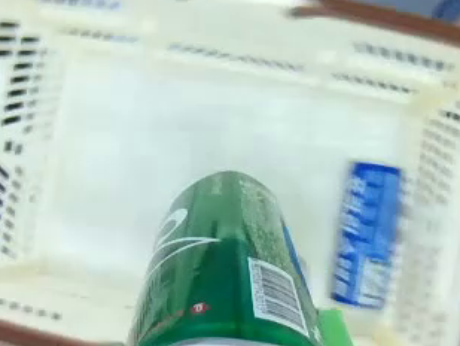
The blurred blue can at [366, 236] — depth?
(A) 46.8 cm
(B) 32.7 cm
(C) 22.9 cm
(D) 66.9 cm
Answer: A
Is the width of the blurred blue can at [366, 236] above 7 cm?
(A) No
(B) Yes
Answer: A
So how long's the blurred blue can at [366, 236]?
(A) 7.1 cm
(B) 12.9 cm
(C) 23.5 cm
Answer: B
